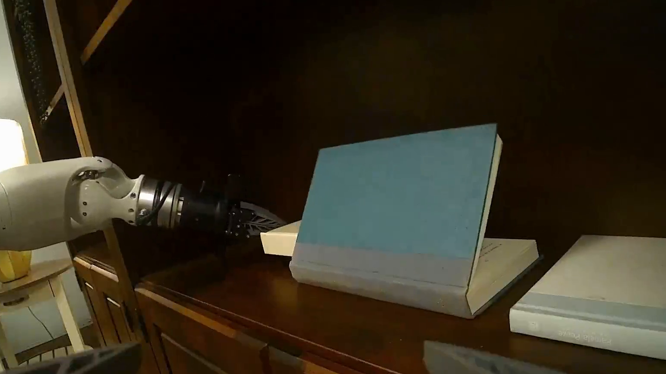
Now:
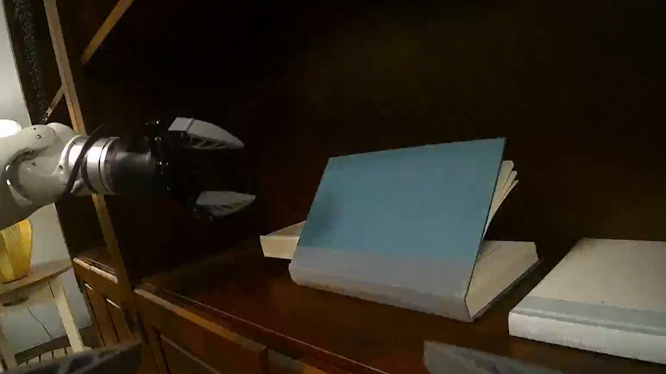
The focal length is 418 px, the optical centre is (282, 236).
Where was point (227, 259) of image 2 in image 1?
[227, 256]
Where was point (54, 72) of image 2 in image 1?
[54, 71]
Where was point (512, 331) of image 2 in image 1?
[513, 328]
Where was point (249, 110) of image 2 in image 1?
[249, 108]
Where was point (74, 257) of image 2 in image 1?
[74, 256]
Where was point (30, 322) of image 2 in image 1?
[30, 321]
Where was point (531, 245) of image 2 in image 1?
[532, 243]
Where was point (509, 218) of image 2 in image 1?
[510, 215]
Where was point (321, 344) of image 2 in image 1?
[322, 341]
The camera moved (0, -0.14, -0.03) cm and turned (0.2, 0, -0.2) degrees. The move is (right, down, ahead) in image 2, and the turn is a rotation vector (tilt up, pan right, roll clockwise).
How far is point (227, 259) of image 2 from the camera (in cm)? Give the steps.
Same point in image 1: (227, 256)
Lens distortion: small
With the camera's turn undone = (227, 256) rotated by (-0.2, 0, 0.2) degrees = (227, 257)
Parallax in y = 257 - 259 = -2 px, too small to triangulate
Estimated depth ≈ 77.1 cm
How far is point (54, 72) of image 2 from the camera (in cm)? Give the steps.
Same point in image 1: (54, 71)
Lens distortion: too large to triangulate
Estimated depth ≈ 117.7 cm
